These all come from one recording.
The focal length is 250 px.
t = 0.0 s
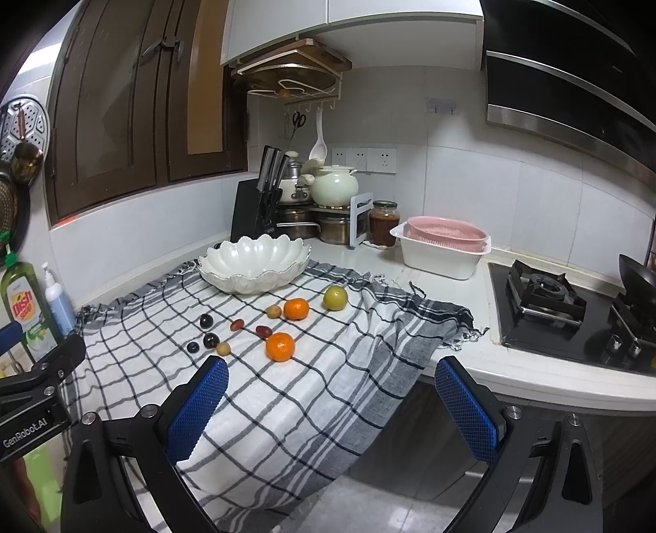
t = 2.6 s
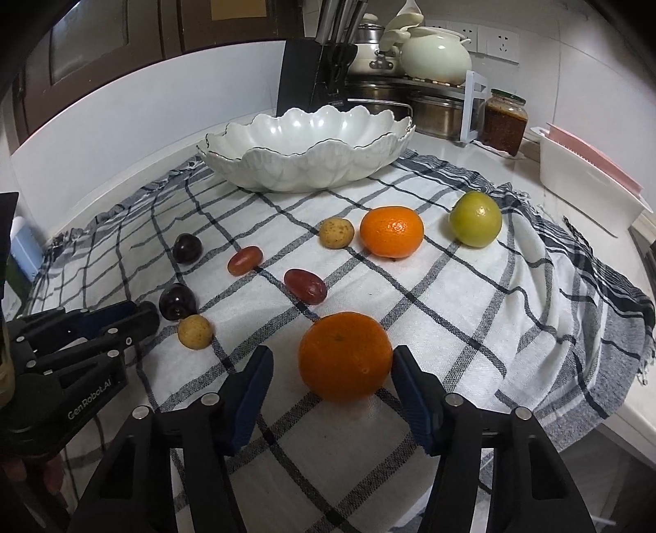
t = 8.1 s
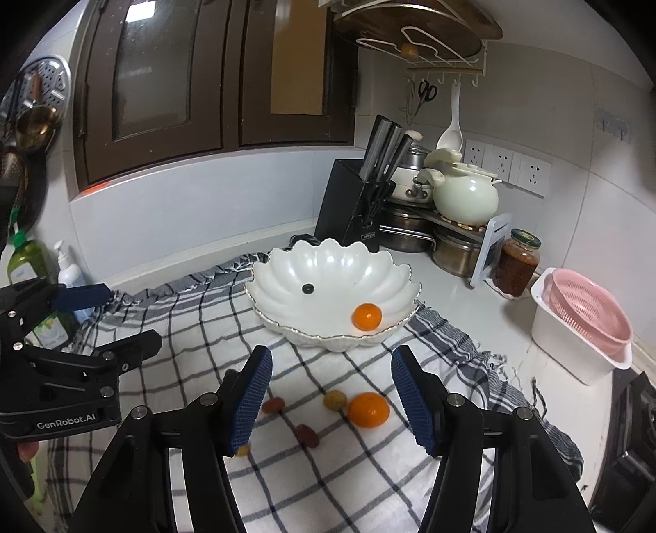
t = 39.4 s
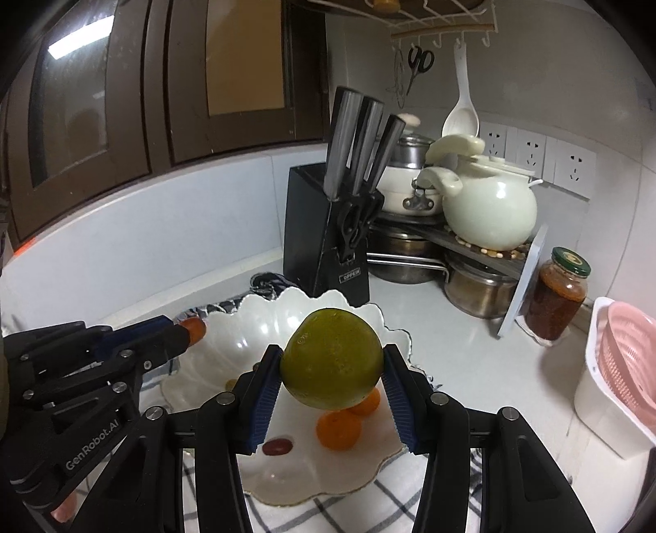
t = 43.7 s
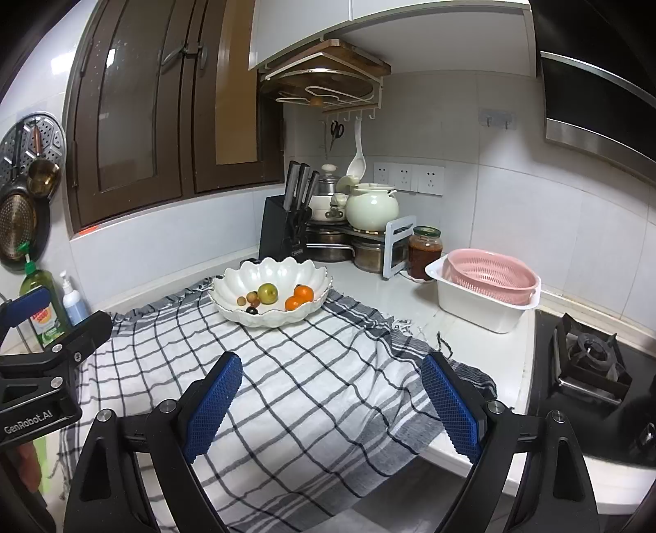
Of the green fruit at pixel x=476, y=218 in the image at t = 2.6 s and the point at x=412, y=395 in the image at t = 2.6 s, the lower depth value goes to the point at x=412, y=395 in the image at t = 2.6 s.
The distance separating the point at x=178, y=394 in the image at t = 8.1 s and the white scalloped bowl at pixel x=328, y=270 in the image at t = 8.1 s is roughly 0.356 meters.
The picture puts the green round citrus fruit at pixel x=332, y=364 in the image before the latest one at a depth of 0.096 meters.
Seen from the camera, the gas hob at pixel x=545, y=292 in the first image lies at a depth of 0.447 meters.
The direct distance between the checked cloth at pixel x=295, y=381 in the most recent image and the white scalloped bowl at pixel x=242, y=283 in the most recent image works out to 0.344 meters.
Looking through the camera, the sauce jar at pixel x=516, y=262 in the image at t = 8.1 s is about 0.454 meters away.
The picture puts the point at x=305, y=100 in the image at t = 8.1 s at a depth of 0.551 meters.
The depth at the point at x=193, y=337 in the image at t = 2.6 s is 0.134 meters.
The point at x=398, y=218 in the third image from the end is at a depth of 0.608 meters.
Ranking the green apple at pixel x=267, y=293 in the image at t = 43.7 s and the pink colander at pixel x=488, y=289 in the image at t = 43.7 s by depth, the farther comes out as the green apple.
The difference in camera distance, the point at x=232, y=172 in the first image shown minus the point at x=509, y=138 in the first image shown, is 0.277 meters.
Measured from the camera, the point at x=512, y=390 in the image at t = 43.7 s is 0.323 meters away.
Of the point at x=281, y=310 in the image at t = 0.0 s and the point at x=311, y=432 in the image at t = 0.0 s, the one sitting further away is the point at x=281, y=310 in the image at t = 0.0 s.
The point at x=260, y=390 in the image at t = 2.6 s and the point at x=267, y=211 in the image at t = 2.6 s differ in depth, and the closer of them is the point at x=260, y=390 in the image at t = 2.6 s.
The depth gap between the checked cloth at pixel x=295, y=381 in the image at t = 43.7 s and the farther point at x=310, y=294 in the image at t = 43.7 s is 0.187 meters.
